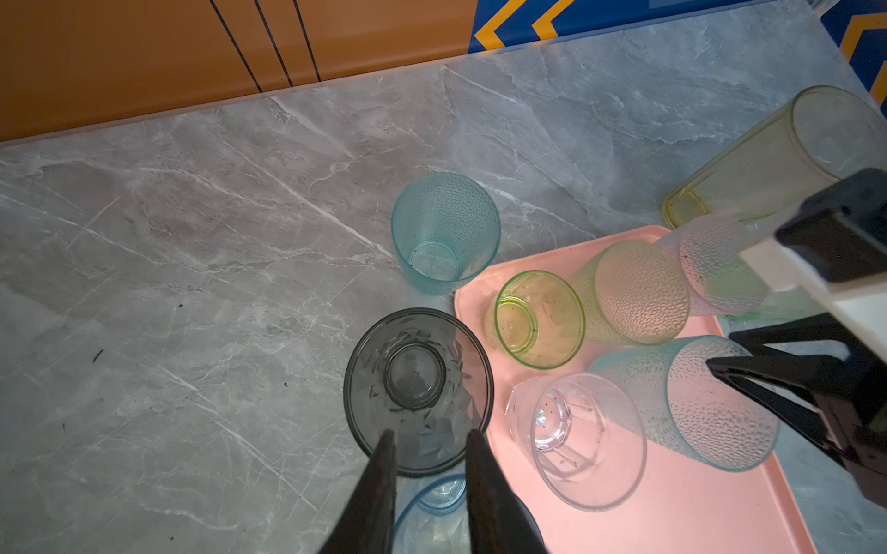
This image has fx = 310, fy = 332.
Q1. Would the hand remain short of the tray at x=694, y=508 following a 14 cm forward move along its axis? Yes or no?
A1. No.

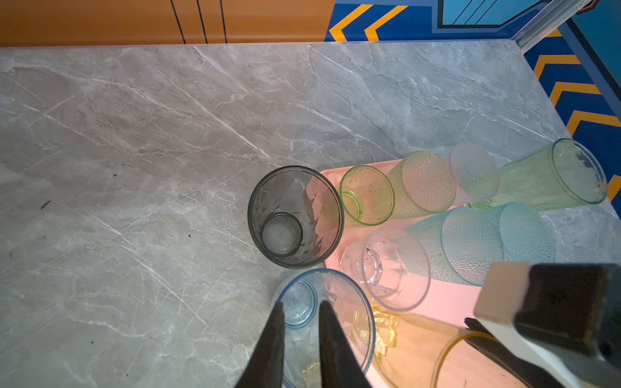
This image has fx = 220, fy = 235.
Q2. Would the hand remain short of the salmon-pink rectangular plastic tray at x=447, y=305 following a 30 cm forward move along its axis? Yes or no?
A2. No.

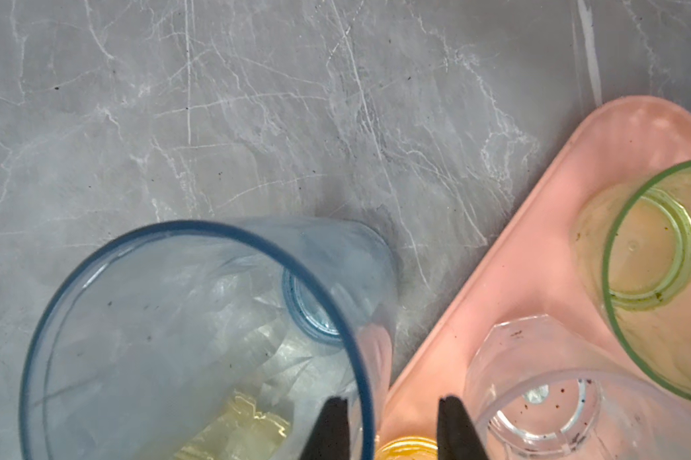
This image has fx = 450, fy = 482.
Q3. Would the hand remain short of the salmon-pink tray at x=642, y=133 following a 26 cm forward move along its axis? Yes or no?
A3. No.

